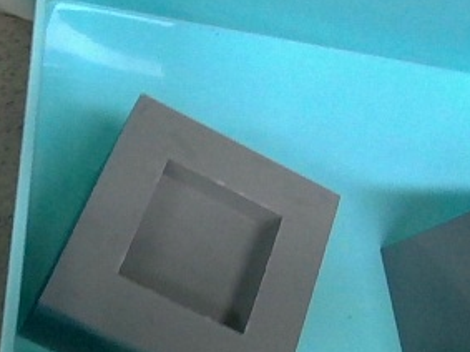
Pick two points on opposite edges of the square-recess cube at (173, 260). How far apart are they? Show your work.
Actual span ≈ 8.9 cm
Opposite edges: (82, 214), (301, 325)
Span in the image = √((301 - 82)² + (325 - 214)²) = 246 px
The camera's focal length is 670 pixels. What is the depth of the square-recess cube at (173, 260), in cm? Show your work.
Distance from the camera = focal length × actual span / span in the image = 670 × 8.9 / 246 = 24.2 cm
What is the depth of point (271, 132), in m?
0.362
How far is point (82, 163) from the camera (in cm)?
32.4
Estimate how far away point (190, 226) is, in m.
0.249
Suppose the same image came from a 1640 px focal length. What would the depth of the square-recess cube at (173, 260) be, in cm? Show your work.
Distance from the camera = focal length × actual span / span in the image = 1640 × 8.9 / 246 = 59.3 cm
